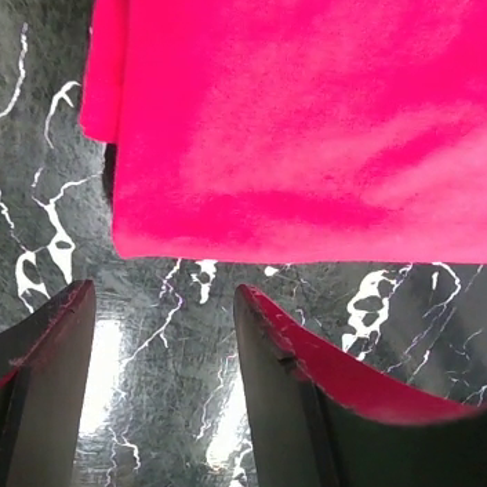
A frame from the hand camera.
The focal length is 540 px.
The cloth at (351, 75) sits 10.3 centimetres from the gripper's fingertips.
